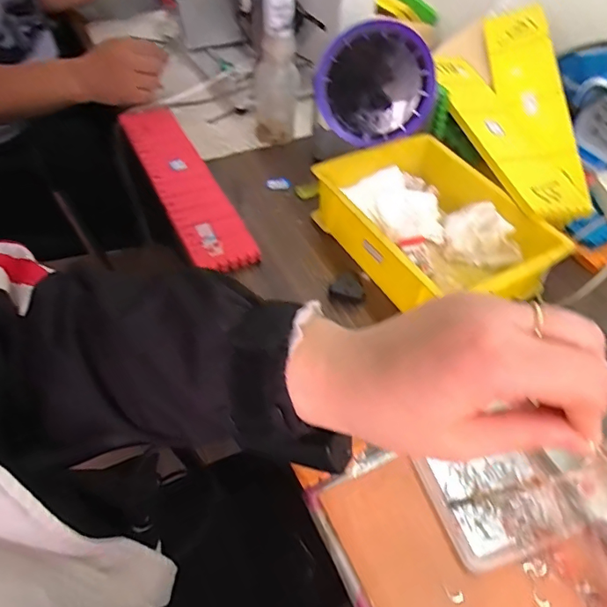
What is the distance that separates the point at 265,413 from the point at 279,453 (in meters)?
0.054

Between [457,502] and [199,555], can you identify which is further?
[199,555]

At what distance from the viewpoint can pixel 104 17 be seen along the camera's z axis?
0.937 metres

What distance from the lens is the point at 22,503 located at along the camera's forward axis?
0.221 metres

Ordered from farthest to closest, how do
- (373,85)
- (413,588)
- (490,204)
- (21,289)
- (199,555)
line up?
(373,85) → (490,204) → (199,555) → (413,588) → (21,289)

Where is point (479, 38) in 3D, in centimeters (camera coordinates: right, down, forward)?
(27.5, -41.6, 77.5)

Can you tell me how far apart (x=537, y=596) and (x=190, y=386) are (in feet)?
0.991

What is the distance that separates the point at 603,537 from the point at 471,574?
11.0 cm

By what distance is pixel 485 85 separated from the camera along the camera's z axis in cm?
71.2

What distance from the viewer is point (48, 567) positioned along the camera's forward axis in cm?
25.8

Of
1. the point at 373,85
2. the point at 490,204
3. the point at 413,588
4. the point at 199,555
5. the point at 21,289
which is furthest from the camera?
the point at 373,85

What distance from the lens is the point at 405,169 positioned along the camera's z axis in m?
0.654

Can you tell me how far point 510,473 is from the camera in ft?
1.347

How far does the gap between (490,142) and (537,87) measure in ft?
0.450

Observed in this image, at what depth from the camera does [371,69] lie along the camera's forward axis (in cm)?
62.7

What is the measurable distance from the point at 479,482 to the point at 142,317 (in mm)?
304

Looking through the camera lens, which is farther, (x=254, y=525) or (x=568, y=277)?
(x=568, y=277)

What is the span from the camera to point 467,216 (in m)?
0.578

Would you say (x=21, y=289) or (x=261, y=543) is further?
(x=261, y=543)

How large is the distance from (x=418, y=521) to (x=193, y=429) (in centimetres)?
21.1

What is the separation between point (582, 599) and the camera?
354 millimetres

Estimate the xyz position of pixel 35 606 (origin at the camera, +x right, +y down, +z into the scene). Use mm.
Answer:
(-130, 147, 241)

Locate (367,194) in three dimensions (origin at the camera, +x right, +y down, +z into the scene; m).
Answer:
(0.078, -0.133, 0.604)
